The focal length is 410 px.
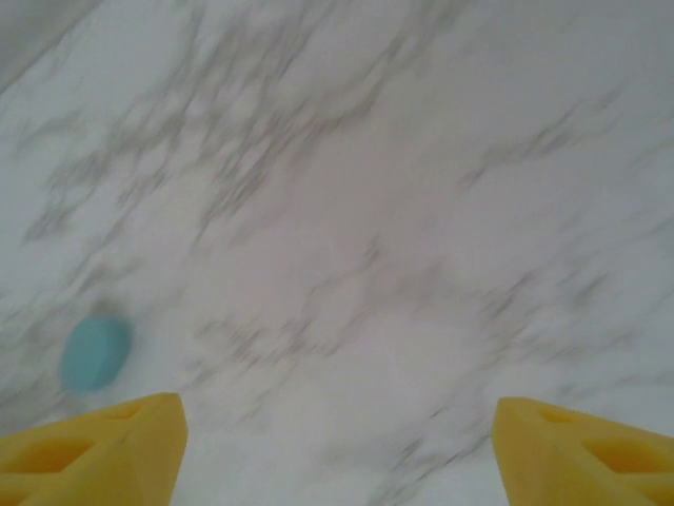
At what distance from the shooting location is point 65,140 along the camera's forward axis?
0.380 metres

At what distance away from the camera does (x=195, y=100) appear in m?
0.333

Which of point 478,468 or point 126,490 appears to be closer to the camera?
point 126,490

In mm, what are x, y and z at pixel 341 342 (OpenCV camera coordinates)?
(2, 57, 263)

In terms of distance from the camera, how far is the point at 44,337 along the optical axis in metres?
0.353

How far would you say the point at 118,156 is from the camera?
1.160 feet

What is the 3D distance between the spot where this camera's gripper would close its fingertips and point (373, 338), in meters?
0.165

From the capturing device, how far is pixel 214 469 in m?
0.281

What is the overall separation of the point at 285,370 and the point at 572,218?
0.647 feet

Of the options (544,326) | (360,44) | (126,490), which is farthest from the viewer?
(360,44)

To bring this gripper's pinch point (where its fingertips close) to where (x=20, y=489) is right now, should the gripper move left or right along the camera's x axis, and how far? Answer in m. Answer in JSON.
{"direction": "left", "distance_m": 0.045}

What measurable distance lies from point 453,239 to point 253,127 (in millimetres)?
171

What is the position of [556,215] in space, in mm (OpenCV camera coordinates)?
(123, -21, 231)

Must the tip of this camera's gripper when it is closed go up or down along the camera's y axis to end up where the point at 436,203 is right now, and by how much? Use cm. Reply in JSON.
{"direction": "up", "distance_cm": 6.6}

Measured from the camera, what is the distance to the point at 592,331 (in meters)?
0.218

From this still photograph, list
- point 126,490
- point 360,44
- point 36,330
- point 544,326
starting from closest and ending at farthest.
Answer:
1. point 126,490
2. point 544,326
3. point 360,44
4. point 36,330

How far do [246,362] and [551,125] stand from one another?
0.244 m

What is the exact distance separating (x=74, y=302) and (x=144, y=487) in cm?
33.1

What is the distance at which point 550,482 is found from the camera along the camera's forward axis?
2.73 inches

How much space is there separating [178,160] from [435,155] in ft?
0.665

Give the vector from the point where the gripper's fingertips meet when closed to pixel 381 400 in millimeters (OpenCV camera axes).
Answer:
(25, 54, 156)

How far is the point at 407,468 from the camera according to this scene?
23.9 cm

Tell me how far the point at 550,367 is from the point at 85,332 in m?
0.314

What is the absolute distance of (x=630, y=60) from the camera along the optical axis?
23.0 cm

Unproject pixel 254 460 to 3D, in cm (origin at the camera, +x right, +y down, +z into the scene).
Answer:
(-5.6, 13.8, 27.2)

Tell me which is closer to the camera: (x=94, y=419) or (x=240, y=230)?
(x=94, y=419)

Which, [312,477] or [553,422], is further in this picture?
[312,477]
